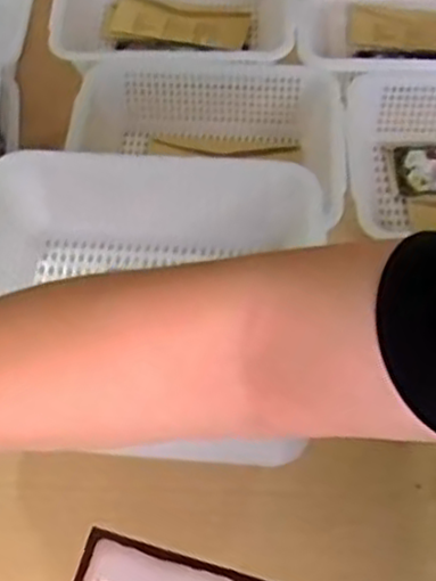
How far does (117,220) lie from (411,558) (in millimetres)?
483

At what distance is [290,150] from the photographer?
1.135 meters

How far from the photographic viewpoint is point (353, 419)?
355 mm

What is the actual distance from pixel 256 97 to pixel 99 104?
0.231 m

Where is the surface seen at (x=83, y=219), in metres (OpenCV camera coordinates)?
(-0.152, -0.081, 0.905)

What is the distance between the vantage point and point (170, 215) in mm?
891

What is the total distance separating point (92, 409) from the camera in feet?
1.226

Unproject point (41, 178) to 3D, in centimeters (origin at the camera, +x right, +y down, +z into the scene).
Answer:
(-19.3, -12.3, 86.9)

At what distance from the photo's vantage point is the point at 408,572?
90.5 cm

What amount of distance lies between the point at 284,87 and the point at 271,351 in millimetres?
820

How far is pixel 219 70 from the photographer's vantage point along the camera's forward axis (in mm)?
1116

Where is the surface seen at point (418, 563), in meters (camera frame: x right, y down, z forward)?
(0.213, 0.287, 0.910)

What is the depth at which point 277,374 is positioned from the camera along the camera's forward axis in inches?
14.20

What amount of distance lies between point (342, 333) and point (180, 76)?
33.79 inches

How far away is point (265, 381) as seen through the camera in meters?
0.364

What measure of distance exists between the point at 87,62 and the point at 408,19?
1.668 feet

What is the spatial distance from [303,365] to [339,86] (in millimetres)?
825

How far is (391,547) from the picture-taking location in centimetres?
91.5
